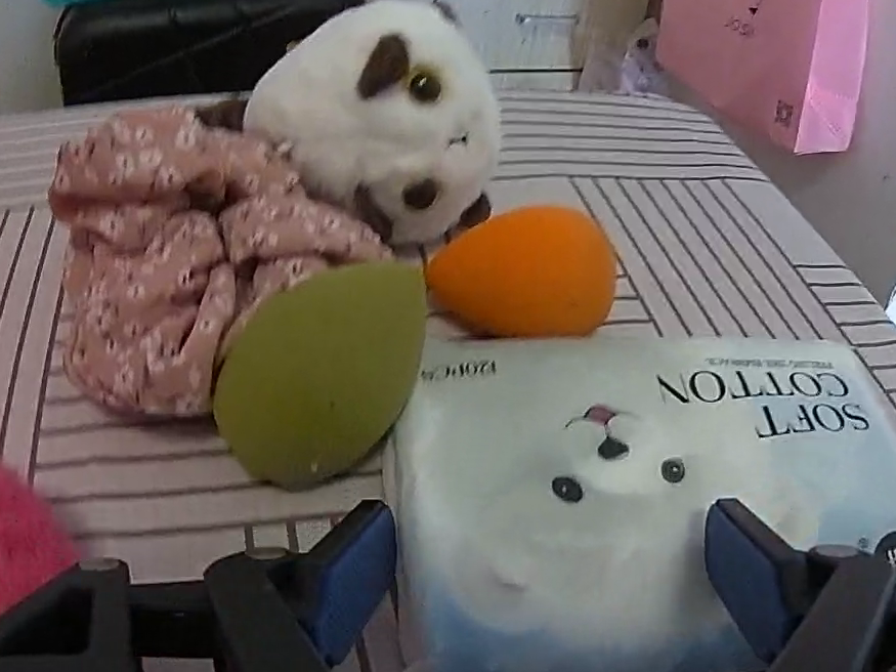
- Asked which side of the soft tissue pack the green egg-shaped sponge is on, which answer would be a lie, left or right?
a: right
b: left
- a
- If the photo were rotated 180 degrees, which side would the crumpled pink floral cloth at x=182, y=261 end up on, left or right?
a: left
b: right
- b
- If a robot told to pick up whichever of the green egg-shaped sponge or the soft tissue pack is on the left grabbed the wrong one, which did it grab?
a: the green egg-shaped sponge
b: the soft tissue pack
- b
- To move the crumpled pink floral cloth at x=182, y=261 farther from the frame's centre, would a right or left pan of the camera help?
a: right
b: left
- a
